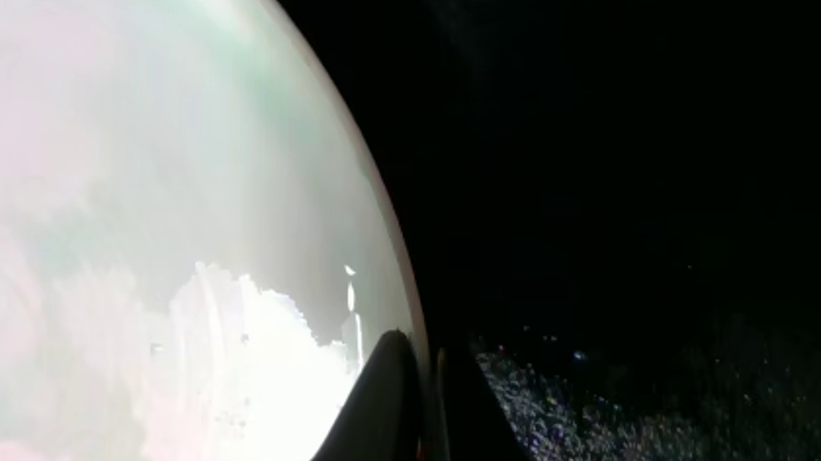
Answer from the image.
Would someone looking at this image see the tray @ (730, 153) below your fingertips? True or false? False.
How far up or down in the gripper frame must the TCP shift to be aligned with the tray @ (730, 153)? Up 3.1 cm.
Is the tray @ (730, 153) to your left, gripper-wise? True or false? False.
